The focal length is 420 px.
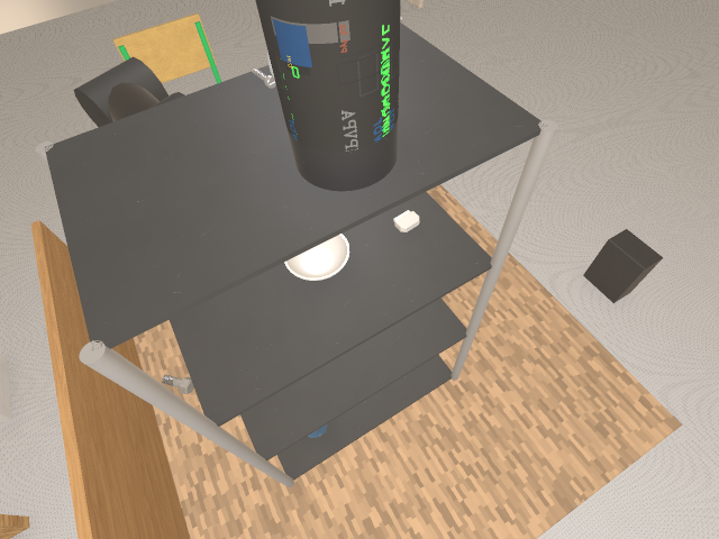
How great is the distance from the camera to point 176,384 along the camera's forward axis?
891mm

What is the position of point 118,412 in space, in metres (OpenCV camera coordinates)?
(-0.526, 0.313, 0.907)

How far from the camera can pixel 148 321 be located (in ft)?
0.906

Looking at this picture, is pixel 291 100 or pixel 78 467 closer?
pixel 291 100

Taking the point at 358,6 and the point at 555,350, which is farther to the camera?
the point at 555,350

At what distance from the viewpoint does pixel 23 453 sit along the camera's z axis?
68.90 inches

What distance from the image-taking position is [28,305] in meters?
2.166

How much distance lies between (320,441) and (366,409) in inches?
4.38

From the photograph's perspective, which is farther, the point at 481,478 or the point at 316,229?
the point at 481,478

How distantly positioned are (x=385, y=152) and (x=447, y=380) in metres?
0.668

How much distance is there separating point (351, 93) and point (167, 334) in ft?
2.930

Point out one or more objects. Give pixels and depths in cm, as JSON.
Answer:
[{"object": "bowl", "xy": [320, 259], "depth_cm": 55.0}, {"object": "plug", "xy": [407, 221], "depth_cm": 56.7}, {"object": "bolt", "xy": [179, 383], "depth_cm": 89.0}]

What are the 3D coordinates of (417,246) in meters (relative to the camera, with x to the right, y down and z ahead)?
(0.078, -0.031, 0.558)

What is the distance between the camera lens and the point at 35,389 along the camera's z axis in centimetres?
190.7

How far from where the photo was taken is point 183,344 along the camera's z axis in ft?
1.634

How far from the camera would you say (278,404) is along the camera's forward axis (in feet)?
2.168

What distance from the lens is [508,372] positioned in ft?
2.907

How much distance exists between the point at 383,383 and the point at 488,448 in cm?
29.9
